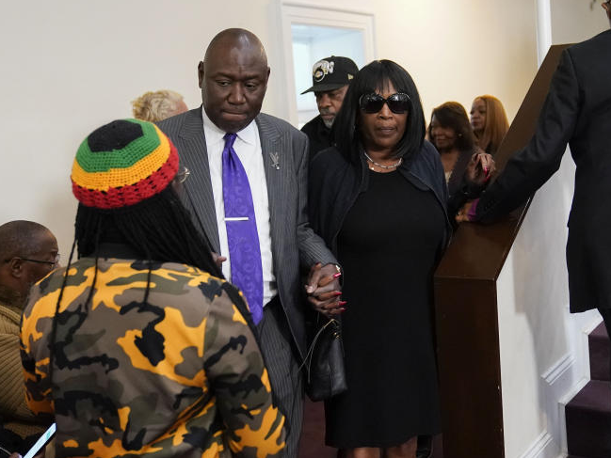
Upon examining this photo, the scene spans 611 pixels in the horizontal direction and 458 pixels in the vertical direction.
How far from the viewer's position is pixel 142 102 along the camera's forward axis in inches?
143

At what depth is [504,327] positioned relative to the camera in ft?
8.35

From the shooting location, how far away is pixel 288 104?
18.3ft

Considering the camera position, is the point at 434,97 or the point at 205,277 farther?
the point at 434,97

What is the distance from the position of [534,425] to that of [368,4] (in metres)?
4.62

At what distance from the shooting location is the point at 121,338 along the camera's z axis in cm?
135

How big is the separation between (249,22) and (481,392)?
3.56m

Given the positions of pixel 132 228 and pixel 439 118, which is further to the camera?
pixel 439 118

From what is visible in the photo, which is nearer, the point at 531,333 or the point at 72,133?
the point at 531,333

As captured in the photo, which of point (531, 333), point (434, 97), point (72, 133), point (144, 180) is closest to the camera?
point (144, 180)

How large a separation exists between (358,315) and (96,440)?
1190 millimetres

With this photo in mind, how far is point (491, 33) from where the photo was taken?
916 centimetres

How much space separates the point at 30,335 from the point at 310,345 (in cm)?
103

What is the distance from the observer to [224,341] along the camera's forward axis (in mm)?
1374

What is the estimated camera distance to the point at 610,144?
2.33 m

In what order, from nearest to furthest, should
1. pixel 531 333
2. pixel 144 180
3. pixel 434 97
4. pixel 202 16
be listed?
pixel 144 180, pixel 531 333, pixel 202 16, pixel 434 97

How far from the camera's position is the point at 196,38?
484cm

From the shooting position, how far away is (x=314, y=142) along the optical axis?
3787mm

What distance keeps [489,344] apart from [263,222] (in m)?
0.78

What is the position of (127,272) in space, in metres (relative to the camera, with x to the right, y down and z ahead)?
(-0.31, 0.08, 1.38)

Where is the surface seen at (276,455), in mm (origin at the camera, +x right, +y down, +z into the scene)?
(-56, 432, 1493)

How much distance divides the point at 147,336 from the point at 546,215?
2.09m

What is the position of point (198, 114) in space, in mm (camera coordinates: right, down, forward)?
(-313, -335, 2296)
